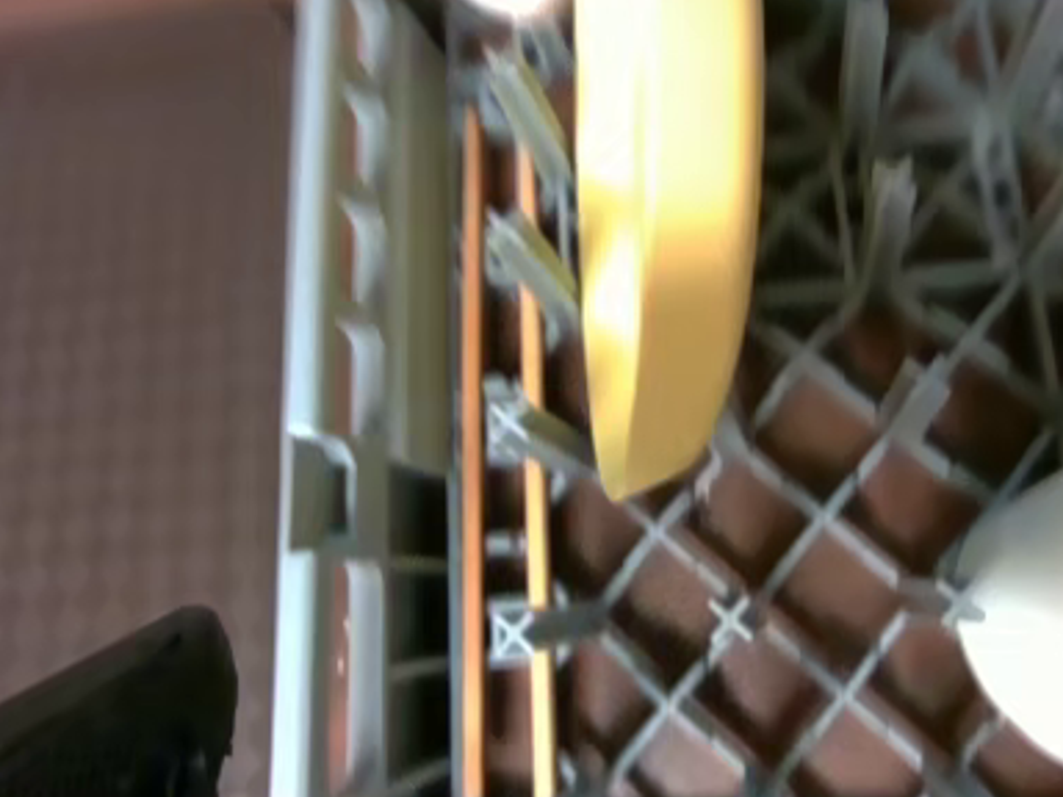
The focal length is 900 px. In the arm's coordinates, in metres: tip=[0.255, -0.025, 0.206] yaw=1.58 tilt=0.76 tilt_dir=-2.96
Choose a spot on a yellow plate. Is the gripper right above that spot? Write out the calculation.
Yellow plate: at (671, 109)
Spot straight below the gripper: (760, 657)
Gap right in the image ≈ -0.002 m
Gap up in the image ≈ 0.084 m
Image right, in the arm's axes = (cos(yaw), sin(yaw)) = (cos(1.58), sin(1.58)) = (-0.009, 1.000)
Image up, in the arm's axes = (-sin(yaw), cos(yaw)) = (-1.000, -0.009)
Move = gap right × image right + gap up × image up = -0.002 × (-0.009, 1.000) + 0.084 × (-1.000, -0.009) = (-0.084, -0.003) m
New position = tip + move = (0.255, -0.025) + (-0.084, -0.003) = (0.171, -0.028) m
Distance to move = √((-0.084)² + (-0.003)²) = 0.084 m
Lined up (within 0.02 m)? 0.084 ≥ 0.02, so no
